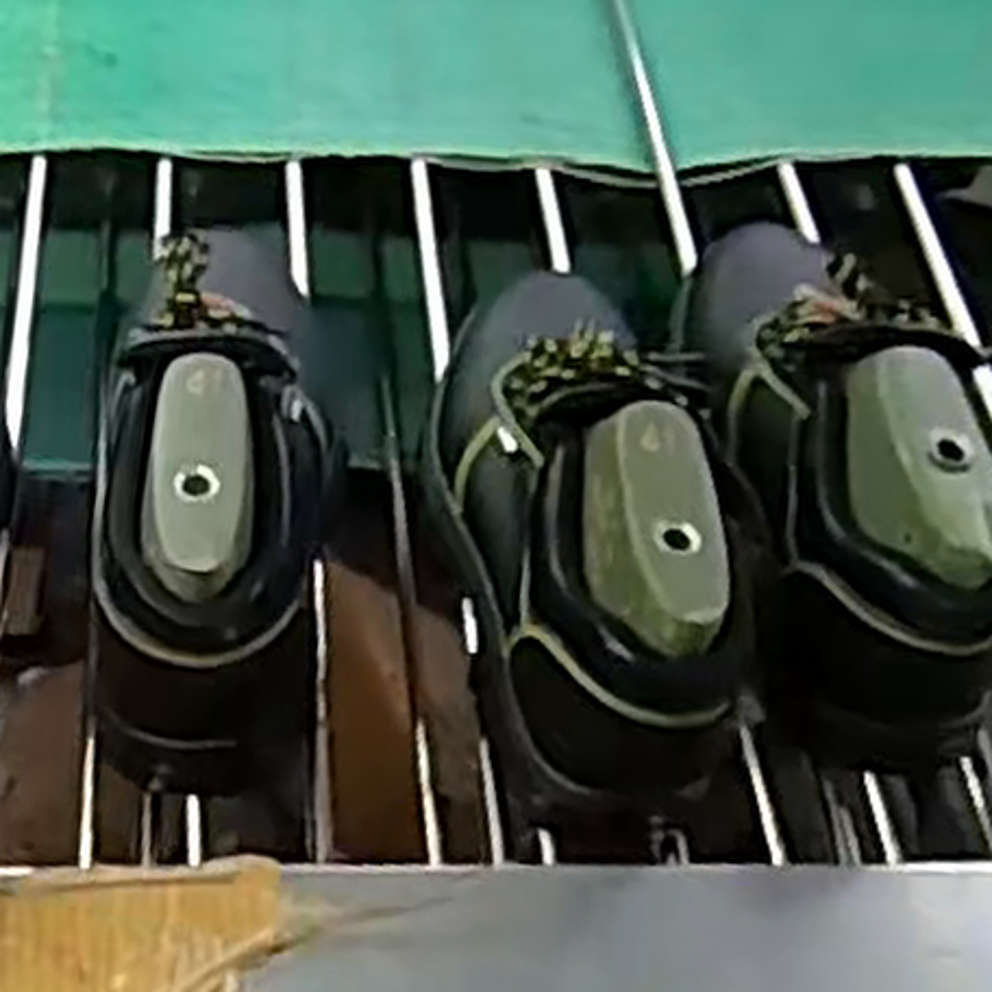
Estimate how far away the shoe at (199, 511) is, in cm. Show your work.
Edges: (236, 228), (185, 794)
True size across the view: about 24.5 cm
Apparent size = sqrt((236 - 185)^2 + (794 - 228)^2) = 568 px
Focal length: about 1730 px
Distance from the camera = focal length * true size / apparent size = 1730 * 24.5 / 568 = 74.6 cm
